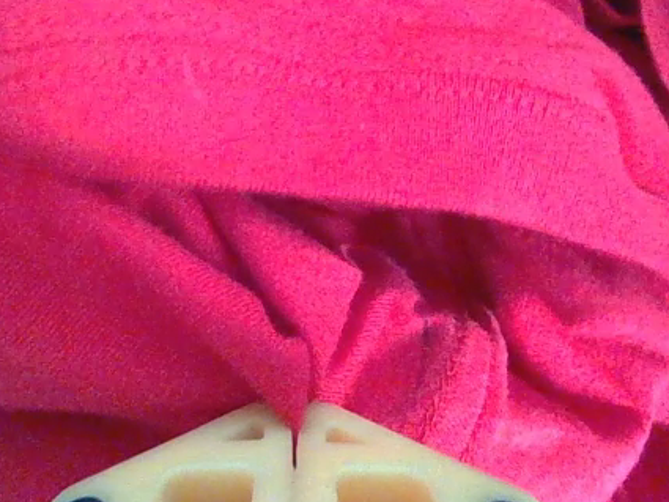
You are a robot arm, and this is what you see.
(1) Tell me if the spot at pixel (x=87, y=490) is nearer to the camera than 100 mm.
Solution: yep
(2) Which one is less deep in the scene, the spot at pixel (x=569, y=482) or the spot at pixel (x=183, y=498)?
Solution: spot at pixel (x=183, y=498)
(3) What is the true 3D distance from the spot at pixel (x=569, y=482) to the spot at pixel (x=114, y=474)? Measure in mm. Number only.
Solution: 71
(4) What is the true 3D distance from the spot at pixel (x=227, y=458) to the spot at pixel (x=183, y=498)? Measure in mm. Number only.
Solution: 7
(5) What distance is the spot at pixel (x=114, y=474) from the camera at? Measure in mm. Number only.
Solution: 70
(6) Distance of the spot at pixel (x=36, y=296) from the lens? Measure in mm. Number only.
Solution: 85
